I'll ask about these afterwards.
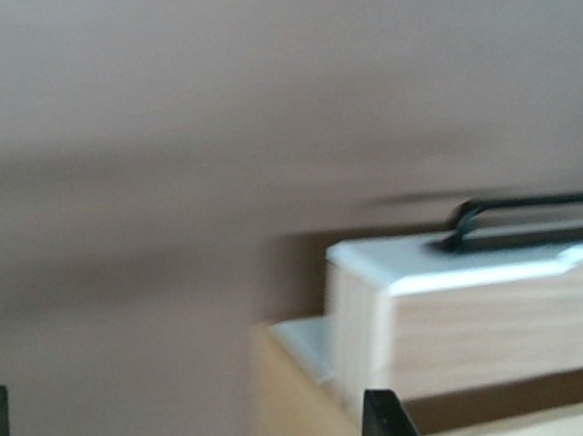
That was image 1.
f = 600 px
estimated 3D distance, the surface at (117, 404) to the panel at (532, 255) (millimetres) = 359
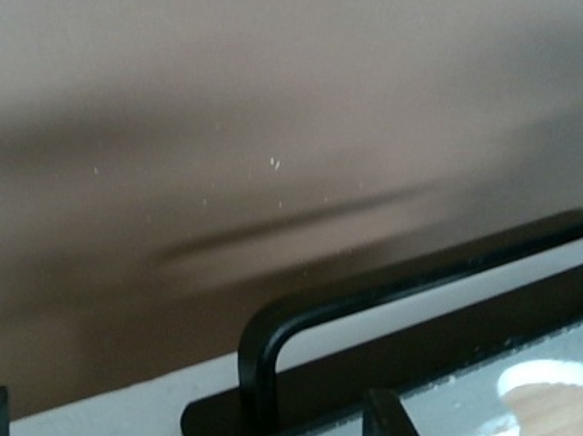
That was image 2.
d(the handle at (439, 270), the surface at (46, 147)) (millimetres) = 189
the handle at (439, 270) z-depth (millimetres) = 224
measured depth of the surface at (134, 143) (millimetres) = 303
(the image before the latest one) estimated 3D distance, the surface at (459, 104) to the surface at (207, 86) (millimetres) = 257
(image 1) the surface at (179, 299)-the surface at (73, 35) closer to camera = surface at (73, 35)
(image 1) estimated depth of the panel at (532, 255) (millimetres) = 435
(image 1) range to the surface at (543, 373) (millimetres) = 529
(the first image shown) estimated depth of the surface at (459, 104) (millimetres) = 600
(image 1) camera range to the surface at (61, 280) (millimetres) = 480
